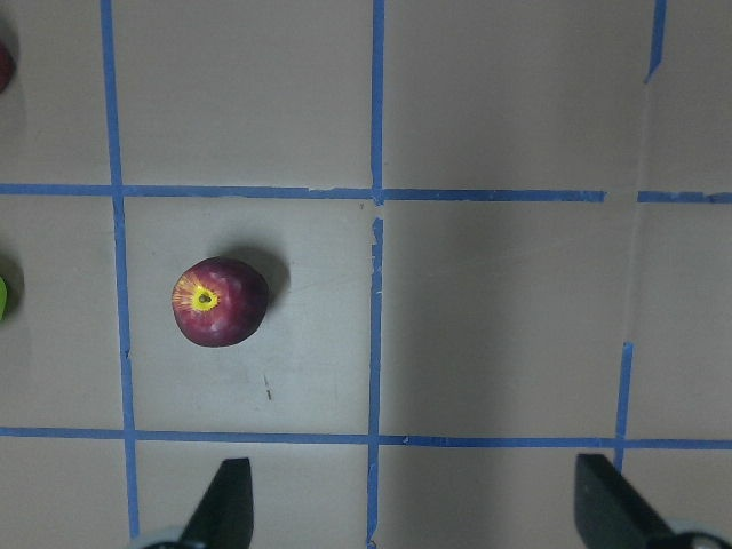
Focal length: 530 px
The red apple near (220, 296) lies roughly 0.299 metres from the fingertips.
